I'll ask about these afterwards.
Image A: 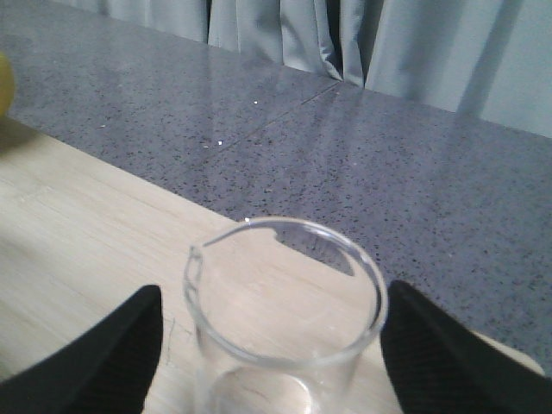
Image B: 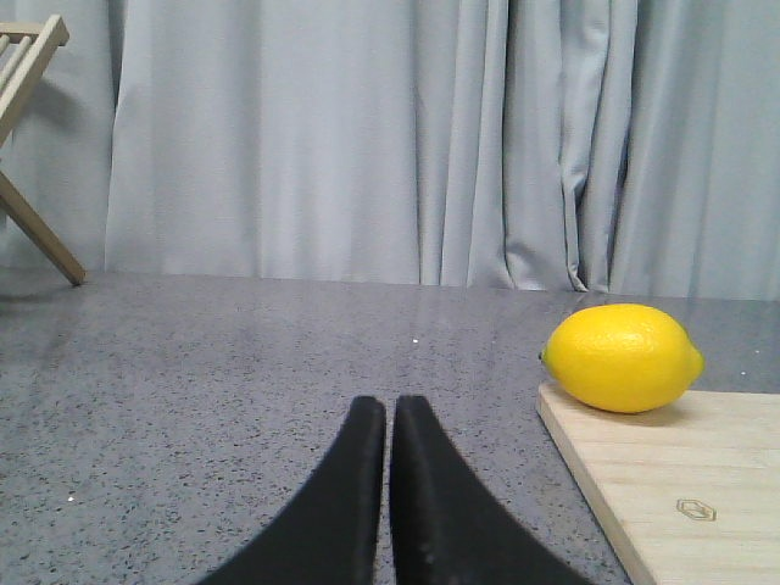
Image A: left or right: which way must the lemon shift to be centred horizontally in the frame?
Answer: Right.
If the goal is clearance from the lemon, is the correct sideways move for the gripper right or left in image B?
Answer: Left.
